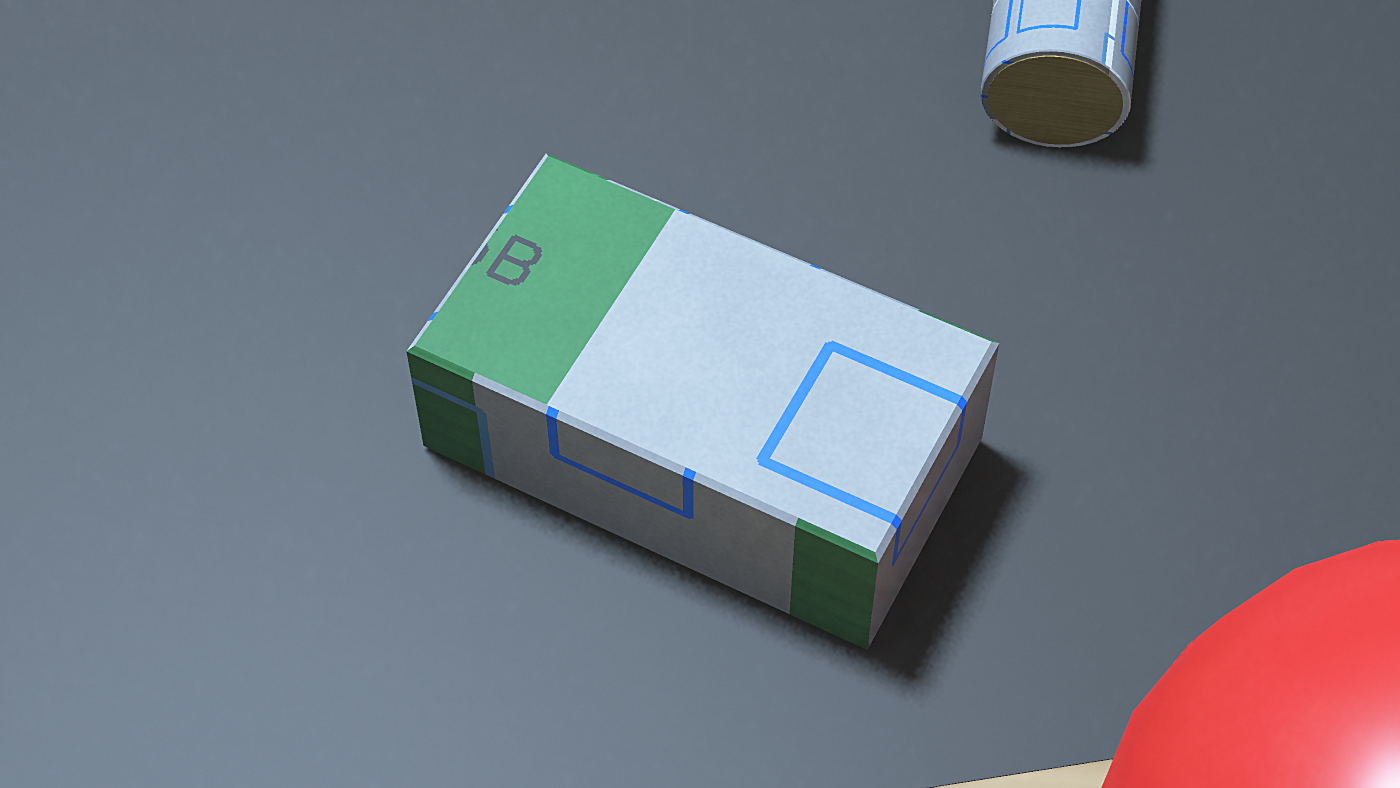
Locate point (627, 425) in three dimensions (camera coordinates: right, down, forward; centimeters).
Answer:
(-0.9, 0.4, 30.2)

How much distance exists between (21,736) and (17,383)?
53 mm

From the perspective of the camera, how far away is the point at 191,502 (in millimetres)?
324

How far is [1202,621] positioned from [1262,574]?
0.036ft

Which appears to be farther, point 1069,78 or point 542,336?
point 1069,78

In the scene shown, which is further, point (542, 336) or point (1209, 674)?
point (542, 336)

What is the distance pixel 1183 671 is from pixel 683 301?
0.290ft

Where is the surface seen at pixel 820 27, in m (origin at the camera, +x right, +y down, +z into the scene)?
(0.018, -0.055, 0.368)

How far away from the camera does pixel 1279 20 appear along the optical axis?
0.369 m

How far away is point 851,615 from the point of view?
30.6 cm

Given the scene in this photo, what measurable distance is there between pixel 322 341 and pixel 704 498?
67mm

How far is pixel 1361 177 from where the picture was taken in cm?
35.3

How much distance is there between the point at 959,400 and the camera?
11.95 inches

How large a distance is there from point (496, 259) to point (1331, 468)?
11.3 centimetres

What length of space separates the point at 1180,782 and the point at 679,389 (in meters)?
0.090

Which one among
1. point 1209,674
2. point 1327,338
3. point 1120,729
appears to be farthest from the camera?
point 1327,338

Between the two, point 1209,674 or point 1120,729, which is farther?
point 1120,729

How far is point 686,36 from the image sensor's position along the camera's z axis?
1.204 ft

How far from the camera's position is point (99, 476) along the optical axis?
32.6 cm

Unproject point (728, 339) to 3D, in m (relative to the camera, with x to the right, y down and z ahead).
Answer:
(0.004, -0.007, 0.308)

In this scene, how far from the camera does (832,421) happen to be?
11.89 inches

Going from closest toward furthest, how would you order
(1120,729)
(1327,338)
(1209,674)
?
1. (1209,674)
2. (1120,729)
3. (1327,338)

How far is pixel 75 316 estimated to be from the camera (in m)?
0.340
